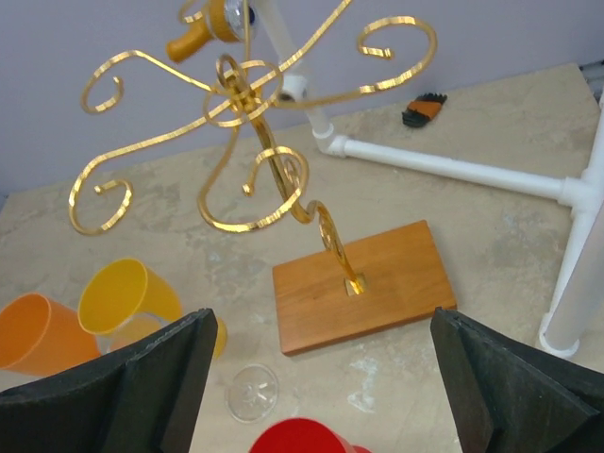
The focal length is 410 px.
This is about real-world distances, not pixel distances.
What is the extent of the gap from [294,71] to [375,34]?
0.150 m

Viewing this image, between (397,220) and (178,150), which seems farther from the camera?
(178,150)

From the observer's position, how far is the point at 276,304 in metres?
0.525

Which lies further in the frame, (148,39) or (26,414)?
(148,39)

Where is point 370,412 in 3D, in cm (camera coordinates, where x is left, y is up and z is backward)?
(-7.5, -20.2, -43.7)

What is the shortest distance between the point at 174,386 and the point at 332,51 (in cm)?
58.2

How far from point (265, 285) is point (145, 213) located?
0.292 m

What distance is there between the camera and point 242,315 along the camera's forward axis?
0.556 metres

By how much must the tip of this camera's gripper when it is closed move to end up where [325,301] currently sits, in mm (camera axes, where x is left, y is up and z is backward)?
(-21, -64, -355)

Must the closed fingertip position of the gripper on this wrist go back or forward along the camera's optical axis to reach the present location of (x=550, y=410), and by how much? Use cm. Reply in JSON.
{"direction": "back", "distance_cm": 8.1}

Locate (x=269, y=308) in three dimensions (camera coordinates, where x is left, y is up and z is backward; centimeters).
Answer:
(4.2, -10.8, -54.7)

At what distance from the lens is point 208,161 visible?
2.439 ft

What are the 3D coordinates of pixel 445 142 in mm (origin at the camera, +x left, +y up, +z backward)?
(-211, 123, -587)

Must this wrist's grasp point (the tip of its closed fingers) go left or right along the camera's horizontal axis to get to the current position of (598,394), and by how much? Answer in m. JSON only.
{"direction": "right", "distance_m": 0.035}

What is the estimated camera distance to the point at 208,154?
754mm

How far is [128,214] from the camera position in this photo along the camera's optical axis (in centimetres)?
74.2

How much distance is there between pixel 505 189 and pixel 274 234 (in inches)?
12.71

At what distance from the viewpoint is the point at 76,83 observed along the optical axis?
0.673m

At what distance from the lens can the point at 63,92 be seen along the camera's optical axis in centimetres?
68.8

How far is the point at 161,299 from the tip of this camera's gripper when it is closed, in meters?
0.329

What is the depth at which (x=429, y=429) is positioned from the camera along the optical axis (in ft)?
1.337

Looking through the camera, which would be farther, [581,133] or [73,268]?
[73,268]

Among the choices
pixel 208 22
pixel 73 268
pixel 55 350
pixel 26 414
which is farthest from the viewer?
pixel 73 268

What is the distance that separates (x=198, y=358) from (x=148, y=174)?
2.355 feet

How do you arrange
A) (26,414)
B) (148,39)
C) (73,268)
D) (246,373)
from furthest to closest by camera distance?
(73,268)
(148,39)
(246,373)
(26,414)

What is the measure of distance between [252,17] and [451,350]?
1.147 feet

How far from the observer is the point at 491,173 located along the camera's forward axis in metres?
0.506
